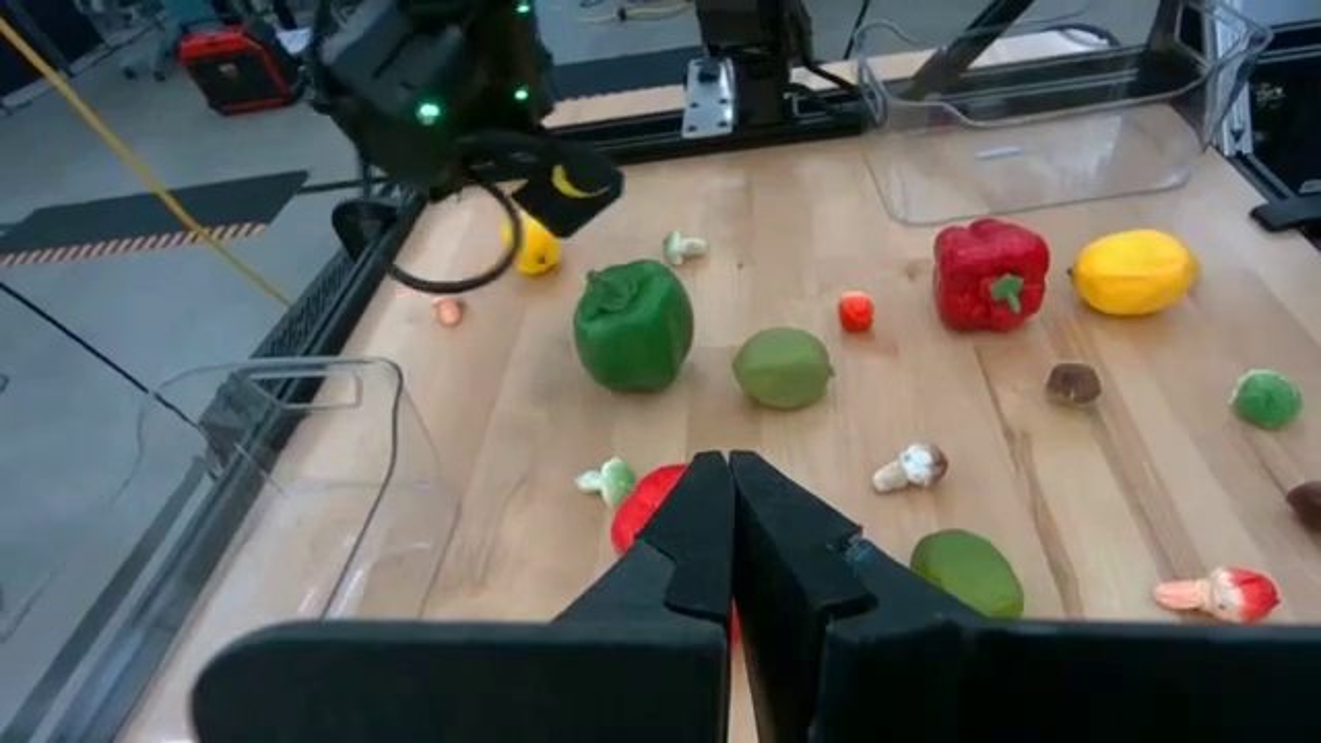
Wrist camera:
### Compared with the green pepper at (634, 308), which side is the red pepper at (993, 256) on in the image, left or right? Return JSON.
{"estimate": "right"}

### So the gripper opens to 5 centimeters. Is the green pepper at (634, 308) too wide for it? Return JSON.
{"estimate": true}

